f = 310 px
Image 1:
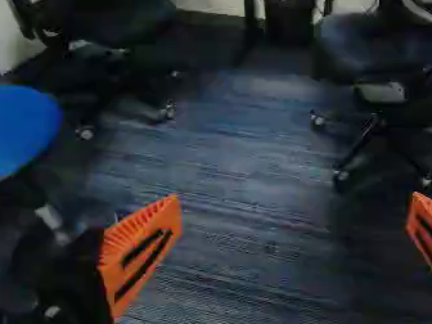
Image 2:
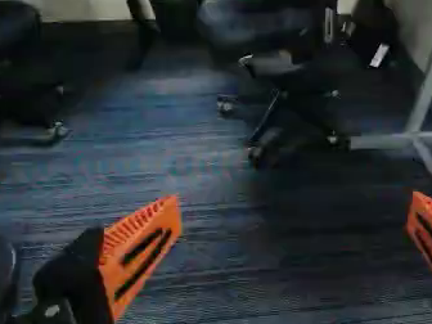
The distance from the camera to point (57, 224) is 1.29 meters.
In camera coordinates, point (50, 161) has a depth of 1.53 meters.
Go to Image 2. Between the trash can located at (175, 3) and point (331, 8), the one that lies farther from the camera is the trash can located at (175, 3).
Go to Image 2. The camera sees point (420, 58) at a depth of 1.52 meters.
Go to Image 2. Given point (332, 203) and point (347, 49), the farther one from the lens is point (347, 49).
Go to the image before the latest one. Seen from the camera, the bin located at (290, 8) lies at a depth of 1.90 meters.
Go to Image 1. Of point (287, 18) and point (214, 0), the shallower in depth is point (287, 18).
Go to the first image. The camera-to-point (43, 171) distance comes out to 1.50 meters.
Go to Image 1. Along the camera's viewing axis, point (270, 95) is 1.71 meters out.
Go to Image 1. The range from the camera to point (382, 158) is 1.28 meters.
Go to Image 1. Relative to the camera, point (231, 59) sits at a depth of 2.03 meters.
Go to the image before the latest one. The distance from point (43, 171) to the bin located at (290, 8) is 1.63 meters.
